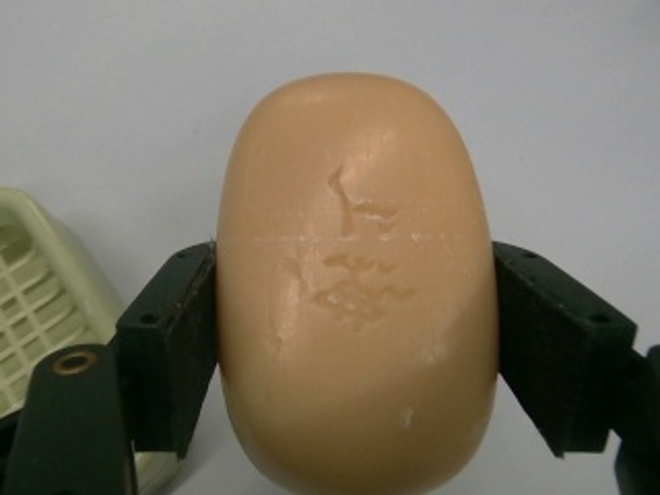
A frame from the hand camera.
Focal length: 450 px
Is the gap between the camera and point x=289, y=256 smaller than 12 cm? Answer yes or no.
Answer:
yes
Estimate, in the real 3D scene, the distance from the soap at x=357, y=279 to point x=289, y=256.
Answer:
approximately 1.3 cm
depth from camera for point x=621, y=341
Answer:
approximately 6.8 cm
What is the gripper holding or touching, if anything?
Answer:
The gripper is holding a peach-coloured bar of soap.
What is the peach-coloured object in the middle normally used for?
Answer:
Washing hands or body
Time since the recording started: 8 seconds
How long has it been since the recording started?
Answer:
It has been 8 seconds since the recording started.
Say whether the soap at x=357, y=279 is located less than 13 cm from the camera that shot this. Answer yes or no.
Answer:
yes
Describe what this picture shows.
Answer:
A peach-coloured bar of soap with worn markings sits between two dark gripper fingers above a plain pale surface, with part of a pale green slatted or grid-like container at the left.
